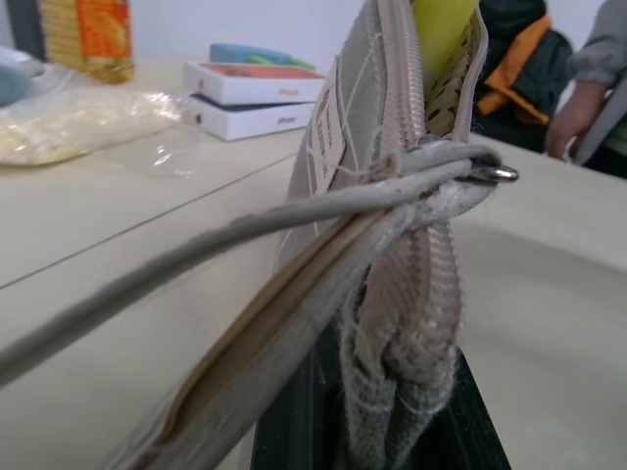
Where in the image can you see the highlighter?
(441,34)

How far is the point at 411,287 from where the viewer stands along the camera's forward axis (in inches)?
2.26

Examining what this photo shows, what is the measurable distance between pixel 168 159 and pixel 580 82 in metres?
0.912

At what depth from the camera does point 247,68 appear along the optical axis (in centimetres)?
46.8

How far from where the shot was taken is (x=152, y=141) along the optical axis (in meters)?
0.362

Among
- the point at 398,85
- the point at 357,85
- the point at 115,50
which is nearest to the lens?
the point at 398,85

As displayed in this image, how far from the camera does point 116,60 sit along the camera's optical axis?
18.53 inches

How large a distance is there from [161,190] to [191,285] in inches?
4.63

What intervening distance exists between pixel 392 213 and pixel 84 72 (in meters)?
0.523

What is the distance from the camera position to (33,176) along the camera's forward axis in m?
0.279

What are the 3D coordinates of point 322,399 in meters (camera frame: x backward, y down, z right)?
(-0.064, 0.027, 0.001)

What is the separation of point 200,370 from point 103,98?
33.6cm

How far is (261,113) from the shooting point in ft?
1.390

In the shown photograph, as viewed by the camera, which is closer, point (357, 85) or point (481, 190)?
point (481, 190)

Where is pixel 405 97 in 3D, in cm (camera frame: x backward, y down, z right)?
(-7.8, -2.8, 1.8)

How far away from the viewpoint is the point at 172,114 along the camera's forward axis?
1.227 feet

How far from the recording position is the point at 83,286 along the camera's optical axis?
198 mm

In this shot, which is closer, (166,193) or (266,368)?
(266,368)
